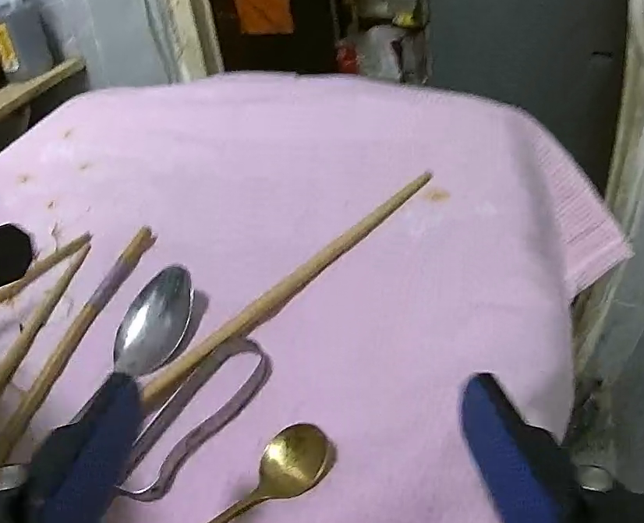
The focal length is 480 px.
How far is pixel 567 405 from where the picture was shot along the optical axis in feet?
0.559

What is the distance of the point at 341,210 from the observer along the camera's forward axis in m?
0.269

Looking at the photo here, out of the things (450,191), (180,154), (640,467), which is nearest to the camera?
(450,191)

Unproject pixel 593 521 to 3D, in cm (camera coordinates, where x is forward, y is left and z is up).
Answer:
(6.3, -4.7, -4.4)

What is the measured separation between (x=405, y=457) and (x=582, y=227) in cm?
29.5

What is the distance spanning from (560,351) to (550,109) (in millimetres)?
931

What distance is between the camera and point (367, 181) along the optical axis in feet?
0.945

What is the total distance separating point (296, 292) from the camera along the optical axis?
22.2 centimetres

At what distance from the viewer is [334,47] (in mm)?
1430

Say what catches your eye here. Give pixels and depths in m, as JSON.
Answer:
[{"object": "gold spoon", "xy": [295, 457], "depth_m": 0.150}, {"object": "long chopstick", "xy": [295, 284], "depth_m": 0.224}]

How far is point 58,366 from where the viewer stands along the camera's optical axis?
0.199 m

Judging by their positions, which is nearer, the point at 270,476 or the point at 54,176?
the point at 270,476

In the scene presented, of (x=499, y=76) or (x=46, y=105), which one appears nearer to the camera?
(x=46, y=105)

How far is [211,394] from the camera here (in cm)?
18.2

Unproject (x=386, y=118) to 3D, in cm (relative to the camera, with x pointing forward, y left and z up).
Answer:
(34.3, -4.8, 10.6)

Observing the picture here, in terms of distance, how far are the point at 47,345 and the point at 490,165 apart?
27.8 centimetres

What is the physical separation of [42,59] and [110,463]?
875 mm

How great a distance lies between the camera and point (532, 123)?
0.354 metres
